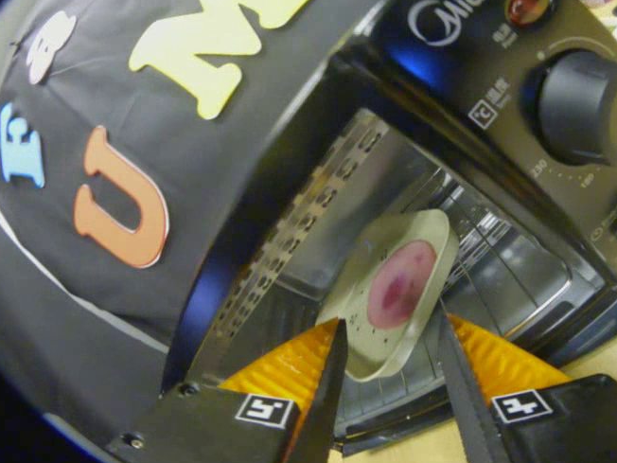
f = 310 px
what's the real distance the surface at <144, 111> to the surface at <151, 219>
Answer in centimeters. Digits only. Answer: 22.4
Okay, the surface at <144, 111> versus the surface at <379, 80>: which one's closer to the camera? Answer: surface at <379, 80>
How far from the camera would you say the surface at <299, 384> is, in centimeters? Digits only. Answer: 9.0
